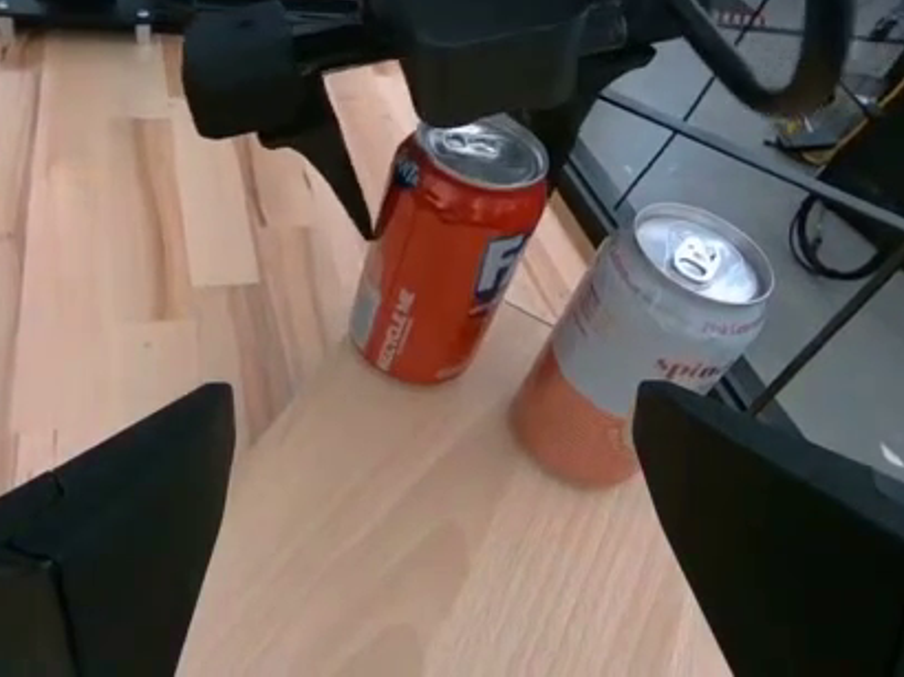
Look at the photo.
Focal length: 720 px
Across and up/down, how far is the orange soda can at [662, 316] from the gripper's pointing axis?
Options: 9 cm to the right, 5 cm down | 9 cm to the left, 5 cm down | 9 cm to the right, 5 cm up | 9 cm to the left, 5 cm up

9 cm to the right, 5 cm down

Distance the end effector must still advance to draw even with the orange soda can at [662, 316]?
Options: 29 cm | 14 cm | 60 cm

14 cm

